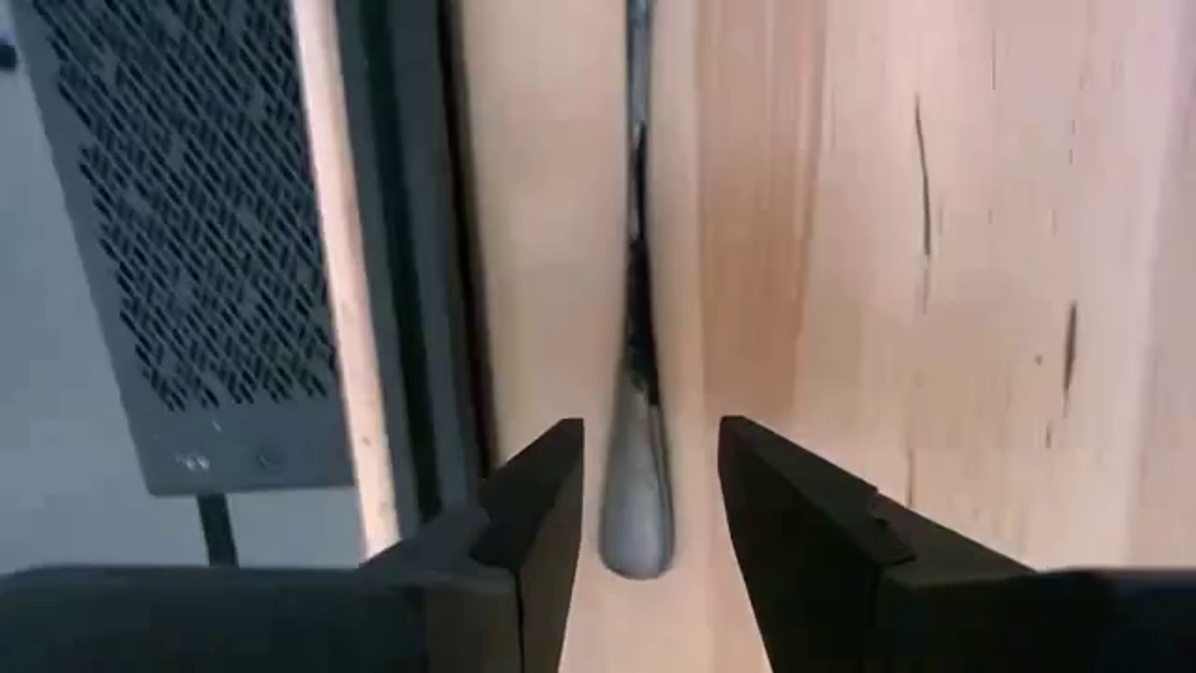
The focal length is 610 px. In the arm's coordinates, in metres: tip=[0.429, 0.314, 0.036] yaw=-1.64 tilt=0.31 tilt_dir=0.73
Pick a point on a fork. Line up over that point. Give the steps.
Fork: at (636, 505)
Going straight down, the gripper lands at: (676, 408)
Gap right in the image ≈ -0.009 m
Gap up in the image ≈ -0.025 m
Image right, in the arm's axes = (cos(yaw), sin(yaw)) = (cos(-1.64), sin(-1.64)) = (-0.069, -0.998)
Image up, in the arm's axes = (-sin(yaw), cos(yaw)) = (0.998, -0.069)
Move = gap right × image right + gap up × image up = -0.009 × (-0.069, -0.998) + (-0.025) × (0.998, -0.069) = (-0.024, 0.011) m
New position = tip + move = (0.429, 0.314) + (-0.024, 0.011) = (0.405, 0.325) m
Distance to move = √((-0.024)² + 0.011²) = 0.026 m
Lined up already (within 0.02 m)? 0.026 ≥ 0.02, so no
